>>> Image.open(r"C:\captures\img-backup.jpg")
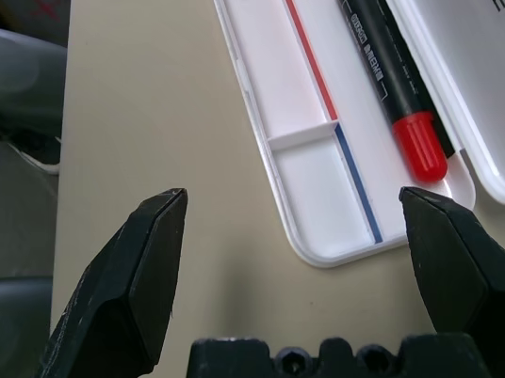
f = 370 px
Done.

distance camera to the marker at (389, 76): 17.8 centimeters
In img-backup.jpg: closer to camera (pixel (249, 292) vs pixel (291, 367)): pixel (291, 367)
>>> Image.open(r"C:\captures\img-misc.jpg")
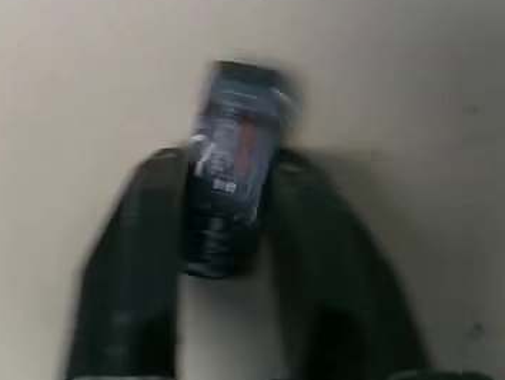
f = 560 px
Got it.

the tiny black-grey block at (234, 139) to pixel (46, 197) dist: 4.8 centimeters
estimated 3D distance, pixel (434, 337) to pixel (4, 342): 9.5 centimeters
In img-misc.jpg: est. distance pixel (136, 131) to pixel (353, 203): 5.1 centimeters
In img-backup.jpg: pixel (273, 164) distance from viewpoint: 17.7 centimeters
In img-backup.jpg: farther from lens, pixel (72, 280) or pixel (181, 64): pixel (181, 64)
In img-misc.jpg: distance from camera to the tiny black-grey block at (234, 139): 11.2 centimeters
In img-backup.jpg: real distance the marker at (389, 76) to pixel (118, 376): 16.6 centimeters
